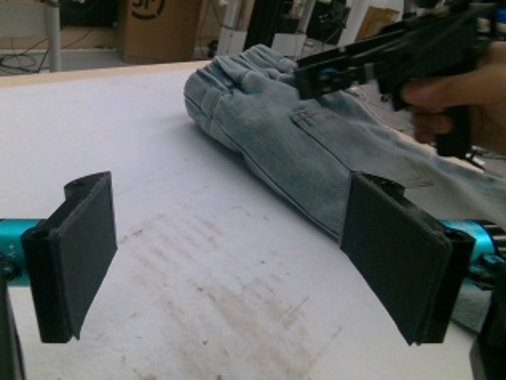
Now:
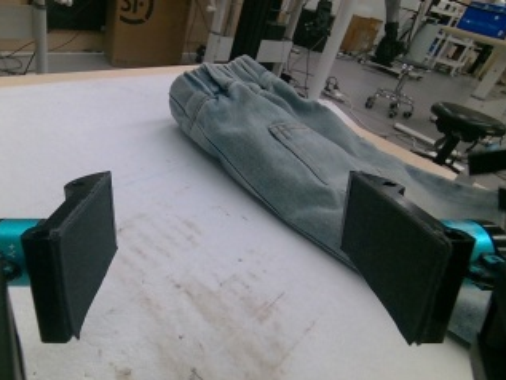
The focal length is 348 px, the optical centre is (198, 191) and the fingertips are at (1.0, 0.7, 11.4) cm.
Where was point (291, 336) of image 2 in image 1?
[318, 341]
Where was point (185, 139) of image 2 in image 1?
[204, 137]
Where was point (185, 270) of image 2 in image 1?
[208, 273]
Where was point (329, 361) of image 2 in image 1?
[358, 368]
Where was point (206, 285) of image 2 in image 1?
[229, 288]
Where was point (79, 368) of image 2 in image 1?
[103, 374]
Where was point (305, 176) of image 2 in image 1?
[330, 167]
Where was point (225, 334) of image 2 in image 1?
[250, 339]
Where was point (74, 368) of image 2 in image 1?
[98, 374]
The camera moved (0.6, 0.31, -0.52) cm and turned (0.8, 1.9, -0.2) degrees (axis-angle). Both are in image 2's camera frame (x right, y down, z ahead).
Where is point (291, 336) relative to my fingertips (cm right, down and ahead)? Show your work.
Same point in image 1: (318, 341)
Lens distortion: small
Corrected for the turn = (318, 341) rotated by (-0.8, -1.9, 0.2) degrees = (305, 346)
Shift in x = 305 − 291 = 14 px
Pixels from centre = 305 − 198 = 107 px
Depth = (focal length × move right − pixels from centre × move ahead) ÷ shift = (348 × 0.6 − 107 × (-0.52)) ÷ 14 = (208.8 − (-55.64)) ÷ 14 = 264.44 ÷ 14 = 18.9 cm
Right of the camera = (x − centre x) × depth ÷ focal length = (291 − 198) × 18.9 ÷ 348 = 5.1 cm
Down from the camera = (y − centre y) × depth ÷ focal length = (336 − 191) × 18.9 ÷ 348 = 7.9 cm
Offset = (right, down, depth) − fingertips = (5.1, 7.9, 18.9) − (1.0, 0.7, 11.4) = (4.1, 7.2, 7.5) cm
Between the fingers? no
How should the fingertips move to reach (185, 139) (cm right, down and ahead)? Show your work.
Same point in image 1: (204, 137)
Lens distortion: small
Corrected for the turn = (204, 137) rotated by (-0.8, -1.9, 0.2) degrees = (193, 142)
Shift in x = 193 − 185 = 8 px, too small to triangulate
Depth ≈ 34.6 cm
Right of the camera = (x − centre x) × depth ÷ focal length = (185 − 198) × 34.6 ÷ 348 = -1.3 cm
Down from the camera = (y − centre y) × depth ÷ focal length = (139 − 191) × 34.6 ÷ 348 = -5.2 cm
Offset = (right, down, depth) − fingertips = (-1.3, -5.2, 34.6) − (1.0, 0.7, 11.4) = (-2.3, -5.9, 23.2) cm
Between the fingers? no
